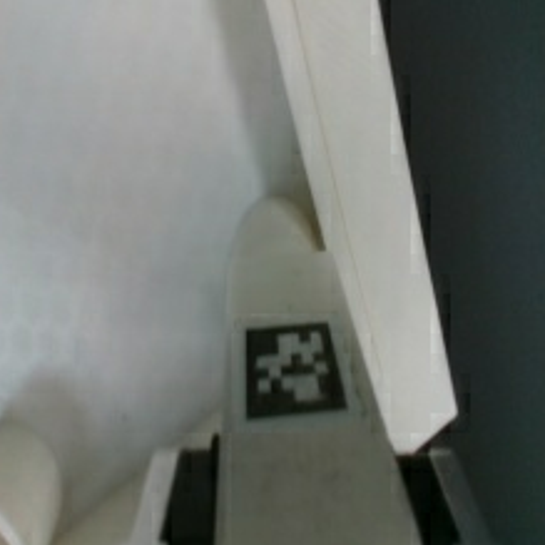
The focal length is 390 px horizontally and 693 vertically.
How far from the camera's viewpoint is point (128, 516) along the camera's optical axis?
0.148 metres

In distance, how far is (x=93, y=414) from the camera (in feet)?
0.512

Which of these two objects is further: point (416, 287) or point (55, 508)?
point (55, 508)

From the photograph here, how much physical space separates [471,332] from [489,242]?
22 mm

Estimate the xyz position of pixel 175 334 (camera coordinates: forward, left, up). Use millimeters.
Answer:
(152, 37, -13)

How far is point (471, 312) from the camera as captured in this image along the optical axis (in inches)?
6.22

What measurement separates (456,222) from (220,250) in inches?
3.54

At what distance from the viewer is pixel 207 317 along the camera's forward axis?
0.495ft

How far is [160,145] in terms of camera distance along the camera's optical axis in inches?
5.40

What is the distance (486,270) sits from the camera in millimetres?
155

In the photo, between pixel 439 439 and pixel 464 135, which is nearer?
pixel 464 135

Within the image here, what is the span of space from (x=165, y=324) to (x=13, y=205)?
2.23 inches

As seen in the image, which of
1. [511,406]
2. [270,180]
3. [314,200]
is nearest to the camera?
[314,200]

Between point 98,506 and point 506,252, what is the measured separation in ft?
0.566

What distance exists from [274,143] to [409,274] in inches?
2.05

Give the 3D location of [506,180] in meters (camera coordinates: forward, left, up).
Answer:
(0.148, -0.088, 0.019)

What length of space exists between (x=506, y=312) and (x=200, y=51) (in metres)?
0.132

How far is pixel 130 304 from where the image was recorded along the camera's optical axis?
0.486 ft

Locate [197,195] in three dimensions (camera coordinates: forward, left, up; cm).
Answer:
(14.1, 2.7, 1.6)

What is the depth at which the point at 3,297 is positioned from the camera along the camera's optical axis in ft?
0.476

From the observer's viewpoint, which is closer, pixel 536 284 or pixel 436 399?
pixel 436 399

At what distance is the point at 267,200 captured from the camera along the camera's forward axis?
14.1 cm

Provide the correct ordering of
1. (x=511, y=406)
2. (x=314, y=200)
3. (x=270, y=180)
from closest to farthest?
(x=314, y=200), (x=270, y=180), (x=511, y=406)
